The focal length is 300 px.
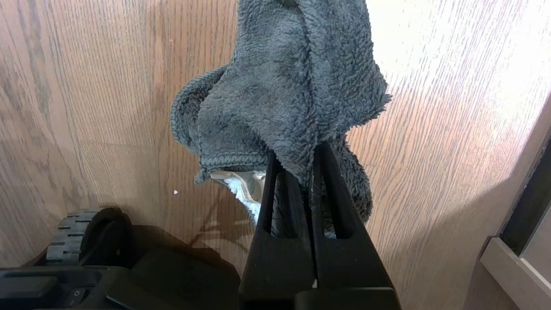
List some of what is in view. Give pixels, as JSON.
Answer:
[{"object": "cloth", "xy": [285, 82]}]

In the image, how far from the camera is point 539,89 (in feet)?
1.491

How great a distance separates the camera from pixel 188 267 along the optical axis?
0.516m

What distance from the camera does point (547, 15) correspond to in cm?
41.3

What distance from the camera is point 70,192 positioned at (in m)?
0.530

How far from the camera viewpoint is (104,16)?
414 millimetres

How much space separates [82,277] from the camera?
0.366m

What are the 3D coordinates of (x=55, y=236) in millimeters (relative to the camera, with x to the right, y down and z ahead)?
(-330, 121, 435)

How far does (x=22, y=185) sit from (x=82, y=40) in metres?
0.299

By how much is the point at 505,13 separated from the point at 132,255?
0.713 meters

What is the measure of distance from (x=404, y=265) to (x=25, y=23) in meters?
0.761

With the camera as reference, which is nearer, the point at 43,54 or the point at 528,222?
the point at 43,54

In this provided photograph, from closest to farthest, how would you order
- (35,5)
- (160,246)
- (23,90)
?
(35,5) < (23,90) < (160,246)

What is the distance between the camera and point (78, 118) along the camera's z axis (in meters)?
0.474

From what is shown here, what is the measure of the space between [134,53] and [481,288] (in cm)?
80.3

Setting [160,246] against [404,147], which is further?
[160,246]

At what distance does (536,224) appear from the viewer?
473 millimetres

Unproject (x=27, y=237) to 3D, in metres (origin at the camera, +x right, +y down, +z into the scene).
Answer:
(-0.487, 0.162, 0.573)
